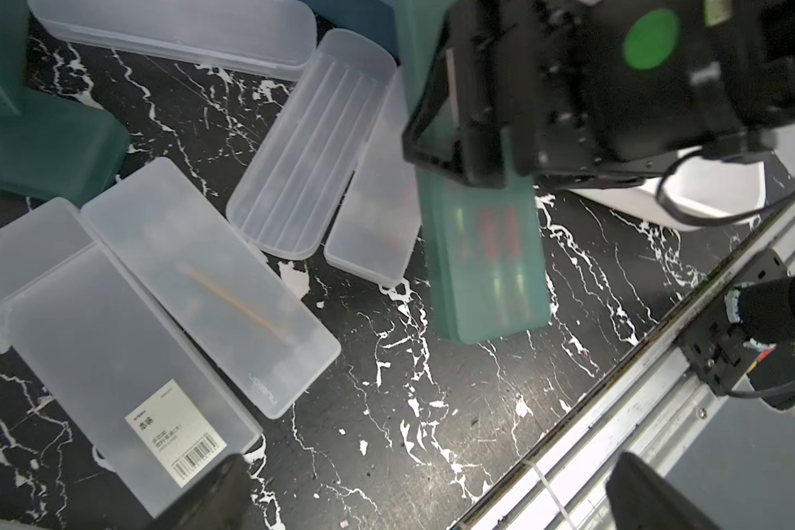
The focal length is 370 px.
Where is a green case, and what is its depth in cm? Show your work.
Pixel: (52, 152)
Edges: (9, 191), (30, 89)
Span in the image = sqrt((30 - 9)^2 + (191 - 89)^2) = 104 px
Actual span: about 7.3 cm
Distance = focal length * actual span / span in the image = 370 * 7.3 / 104 = 26.0 cm
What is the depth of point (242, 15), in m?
0.347
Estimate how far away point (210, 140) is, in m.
0.319
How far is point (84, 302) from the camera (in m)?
0.245
